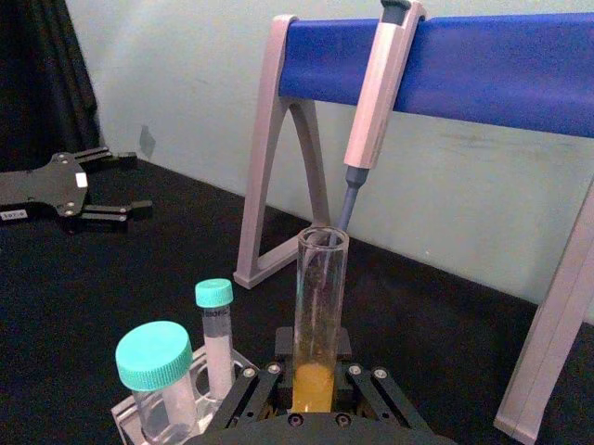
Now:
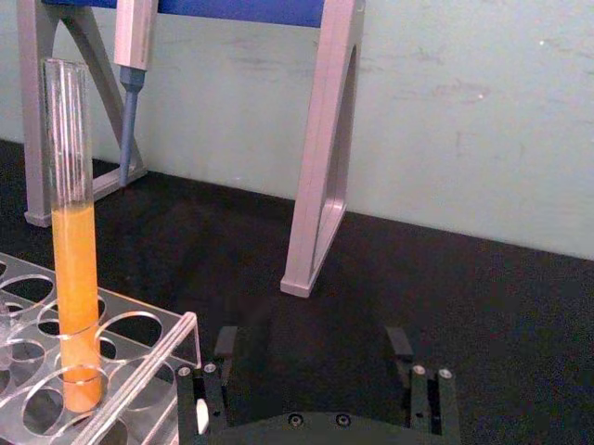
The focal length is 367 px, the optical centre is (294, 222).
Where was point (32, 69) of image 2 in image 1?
[260, 152]
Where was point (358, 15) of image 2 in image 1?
out of view
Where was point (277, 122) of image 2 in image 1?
[486, 203]
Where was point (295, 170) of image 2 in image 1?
[501, 256]
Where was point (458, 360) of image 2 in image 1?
out of view
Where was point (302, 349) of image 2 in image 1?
out of view
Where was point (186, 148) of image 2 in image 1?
[375, 215]
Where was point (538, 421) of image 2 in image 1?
out of view
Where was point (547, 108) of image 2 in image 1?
out of view
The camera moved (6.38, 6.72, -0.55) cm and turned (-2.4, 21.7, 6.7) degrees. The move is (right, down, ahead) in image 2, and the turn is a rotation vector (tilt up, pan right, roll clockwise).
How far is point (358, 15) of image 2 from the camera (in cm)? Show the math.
Same point in image 1: out of view, so can't triangulate
Estimated depth ≈ 26.5 cm
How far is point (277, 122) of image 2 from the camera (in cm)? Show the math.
Same point in image 1: (486, 203)
Lens distortion: small
Corrected for the turn = (486, 203) rotated by (2.4, -21.7, -6.7) degrees = (329, 178)
Disparity in y = 178 − 122 = 56 px
Pixels from centre = 178 − 222 = -44 px
Depth = (focal length × move down − pixels from centre × move ahead) / disparity = (367 × 6.72 − (-44) × (-0.55)) / 56 = (2466.24 − 24.2) / 56 = 2442.04 / 56 = 43.6 cm
